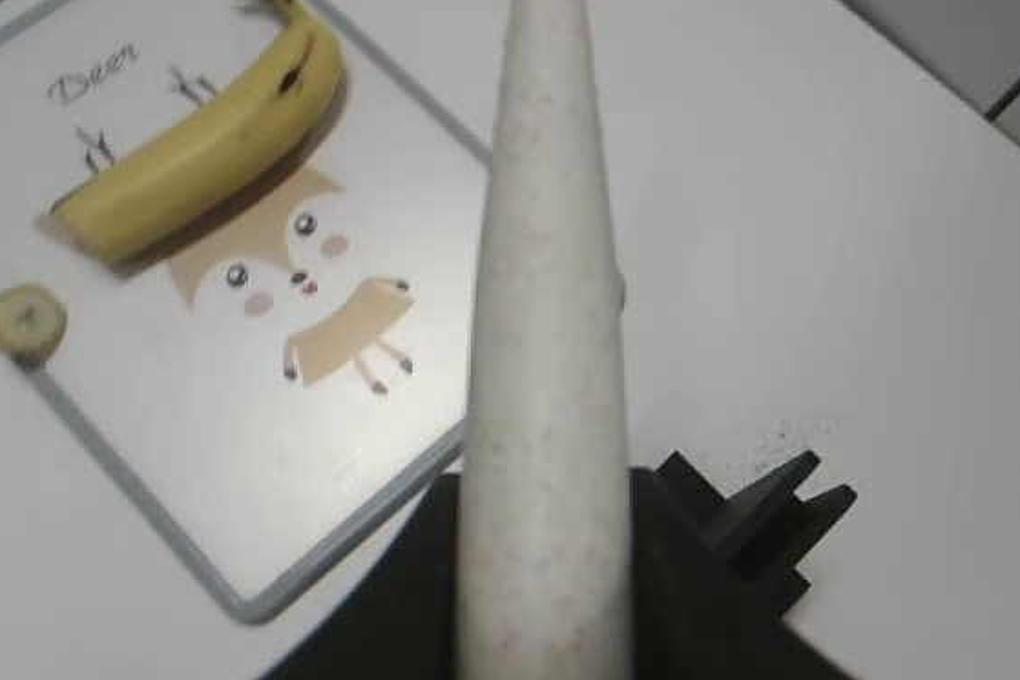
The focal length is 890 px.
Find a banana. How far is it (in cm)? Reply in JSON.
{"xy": [236, 135], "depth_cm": 39.5}
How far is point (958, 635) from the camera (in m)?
0.380
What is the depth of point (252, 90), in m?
0.402
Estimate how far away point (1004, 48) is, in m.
0.440
